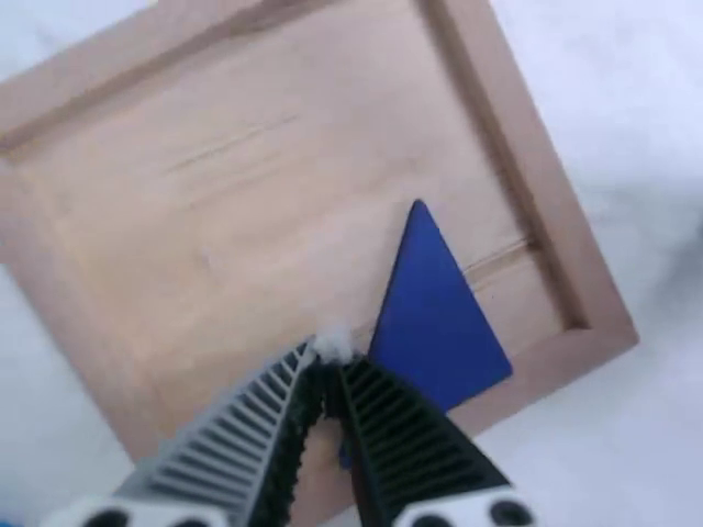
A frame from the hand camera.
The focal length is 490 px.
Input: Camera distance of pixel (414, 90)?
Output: About 4.7 inches from the camera.
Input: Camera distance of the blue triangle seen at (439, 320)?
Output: About 4.9 inches from the camera.
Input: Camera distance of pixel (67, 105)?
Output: About 4.4 inches from the camera.
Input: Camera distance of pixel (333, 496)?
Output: About 5.0 inches from the camera.
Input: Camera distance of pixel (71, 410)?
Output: About 4.7 inches from the camera.
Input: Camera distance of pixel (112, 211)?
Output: About 4.5 inches from the camera.
